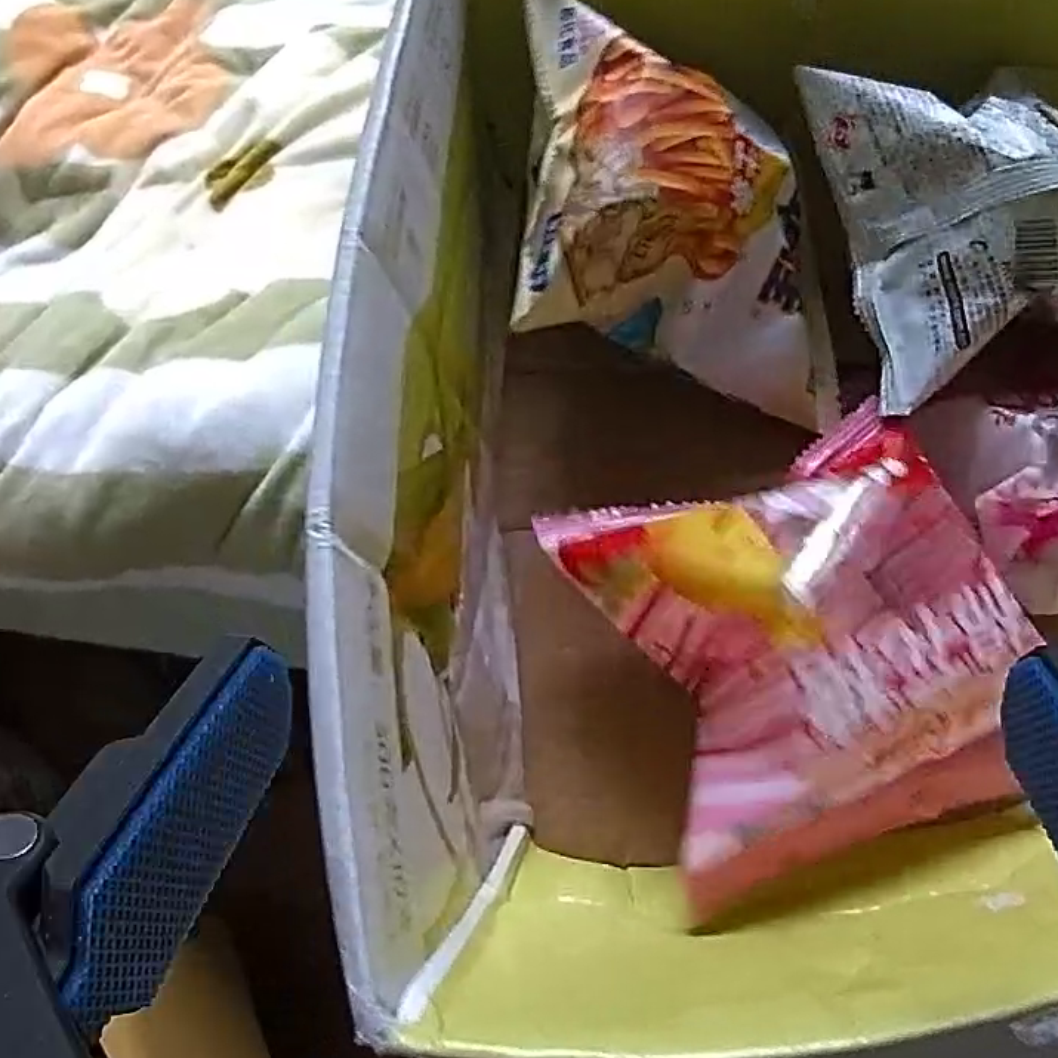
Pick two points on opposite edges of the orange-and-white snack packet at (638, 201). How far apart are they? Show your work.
Real size ≈ 8.1 cm
Opposite edges: (528, 198), (794, 207)
Size in the image = √((794 - 528)² + (207 - 198)²) = 266 px
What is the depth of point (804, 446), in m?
0.292
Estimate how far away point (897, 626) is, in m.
0.209
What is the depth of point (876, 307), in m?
0.274
